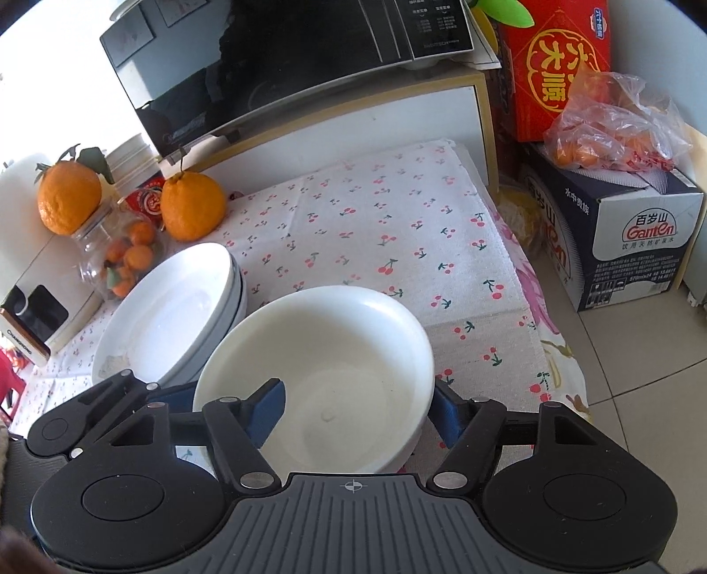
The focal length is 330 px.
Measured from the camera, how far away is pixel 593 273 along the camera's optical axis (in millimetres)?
429

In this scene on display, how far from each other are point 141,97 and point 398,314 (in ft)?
1.527

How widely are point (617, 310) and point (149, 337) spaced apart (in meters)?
0.717

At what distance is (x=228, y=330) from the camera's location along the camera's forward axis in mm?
222

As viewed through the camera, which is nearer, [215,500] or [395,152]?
[215,500]

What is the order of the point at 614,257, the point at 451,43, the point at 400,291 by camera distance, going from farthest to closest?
the point at 614,257 > the point at 451,43 > the point at 400,291

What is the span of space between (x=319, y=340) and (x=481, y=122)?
1.363 feet

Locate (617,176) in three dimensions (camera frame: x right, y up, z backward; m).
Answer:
(0.402, 0.196, -0.355)

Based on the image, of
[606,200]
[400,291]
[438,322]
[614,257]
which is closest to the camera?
[438,322]

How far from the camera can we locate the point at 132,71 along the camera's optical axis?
0.286 meters

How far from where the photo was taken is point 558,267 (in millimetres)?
549

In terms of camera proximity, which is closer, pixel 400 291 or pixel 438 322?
pixel 438 322

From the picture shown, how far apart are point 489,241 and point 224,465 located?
237 mm

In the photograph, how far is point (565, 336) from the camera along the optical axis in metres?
0.486

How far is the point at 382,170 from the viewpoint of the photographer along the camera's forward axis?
1.258ft

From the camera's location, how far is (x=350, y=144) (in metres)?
0.431

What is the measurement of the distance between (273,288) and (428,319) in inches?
5.70

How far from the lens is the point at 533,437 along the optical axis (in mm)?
77

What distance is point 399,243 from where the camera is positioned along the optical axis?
27.8 cm

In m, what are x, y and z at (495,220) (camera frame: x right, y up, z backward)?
(0.121, 0.073, -0.260)

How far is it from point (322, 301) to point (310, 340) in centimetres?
2.1

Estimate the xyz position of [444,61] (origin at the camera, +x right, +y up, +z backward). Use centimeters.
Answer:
(14.4, 39.0, -40.9)

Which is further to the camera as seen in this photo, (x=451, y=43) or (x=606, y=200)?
(x=606, y=200)
